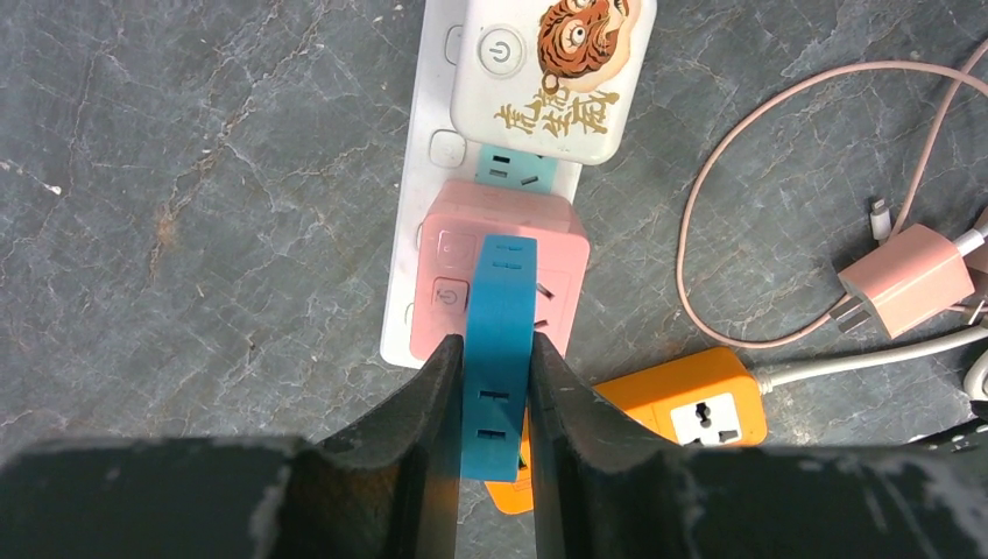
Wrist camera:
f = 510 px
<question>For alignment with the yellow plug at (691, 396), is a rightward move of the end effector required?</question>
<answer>Yes.</answer>
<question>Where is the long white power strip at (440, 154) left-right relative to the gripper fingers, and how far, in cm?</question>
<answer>2.4cm left.</answer>
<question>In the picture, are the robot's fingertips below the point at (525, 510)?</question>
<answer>No.</answer>
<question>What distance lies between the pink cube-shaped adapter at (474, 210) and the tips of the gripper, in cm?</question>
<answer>5.5cm.</answer>
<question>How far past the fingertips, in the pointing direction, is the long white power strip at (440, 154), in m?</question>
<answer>0.102m.</answer>
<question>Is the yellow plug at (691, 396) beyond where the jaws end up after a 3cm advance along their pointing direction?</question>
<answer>Yes.</answer>
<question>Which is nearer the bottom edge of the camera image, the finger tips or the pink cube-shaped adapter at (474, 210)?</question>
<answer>The finger tips.</answer>
